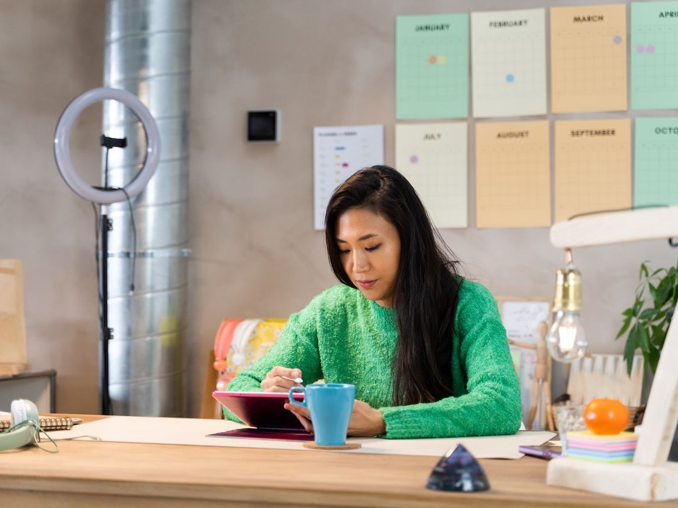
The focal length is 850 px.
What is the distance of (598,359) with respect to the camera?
9.64 ft

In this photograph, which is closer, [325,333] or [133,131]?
[325,333]

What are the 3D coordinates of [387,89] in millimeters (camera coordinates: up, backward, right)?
(611, -3177, 180)

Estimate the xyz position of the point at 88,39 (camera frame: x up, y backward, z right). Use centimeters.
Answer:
(85, -338, -99)

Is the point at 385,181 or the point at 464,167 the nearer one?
the point at 385,181

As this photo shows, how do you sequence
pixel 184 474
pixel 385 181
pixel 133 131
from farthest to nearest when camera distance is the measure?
1. pixel 133 131
2. pixel 385 181
3. pixel 184 474

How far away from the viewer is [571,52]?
305cm

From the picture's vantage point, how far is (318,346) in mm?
1983

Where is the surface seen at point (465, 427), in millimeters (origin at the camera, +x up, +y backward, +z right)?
(-310, -1522, 225)

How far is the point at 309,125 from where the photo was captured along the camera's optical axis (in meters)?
3.23

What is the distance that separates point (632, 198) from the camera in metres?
2.99

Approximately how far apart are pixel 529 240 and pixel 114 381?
154cm

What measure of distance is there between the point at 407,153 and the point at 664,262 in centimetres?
98

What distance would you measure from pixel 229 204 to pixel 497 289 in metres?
1.06

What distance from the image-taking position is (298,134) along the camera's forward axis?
10.6 feet

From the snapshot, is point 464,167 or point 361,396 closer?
point 361,396

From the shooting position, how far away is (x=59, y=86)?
11.0 ft

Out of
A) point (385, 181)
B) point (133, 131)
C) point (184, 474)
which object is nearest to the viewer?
point (184, 474)

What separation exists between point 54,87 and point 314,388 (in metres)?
2.46

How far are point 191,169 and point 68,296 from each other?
688 mm

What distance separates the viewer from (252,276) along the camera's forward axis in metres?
3.25

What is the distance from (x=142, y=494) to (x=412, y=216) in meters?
1.00

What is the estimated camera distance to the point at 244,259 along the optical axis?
10.7 ft
